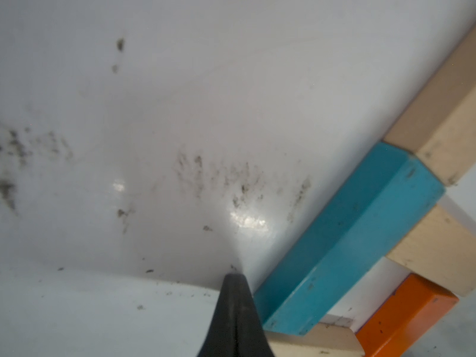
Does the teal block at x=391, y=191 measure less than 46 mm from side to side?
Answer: yes
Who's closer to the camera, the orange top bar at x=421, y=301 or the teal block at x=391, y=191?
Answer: the teal block
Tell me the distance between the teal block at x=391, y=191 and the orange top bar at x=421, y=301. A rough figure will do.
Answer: 10 cm
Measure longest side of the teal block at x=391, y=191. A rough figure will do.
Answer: 9 cm
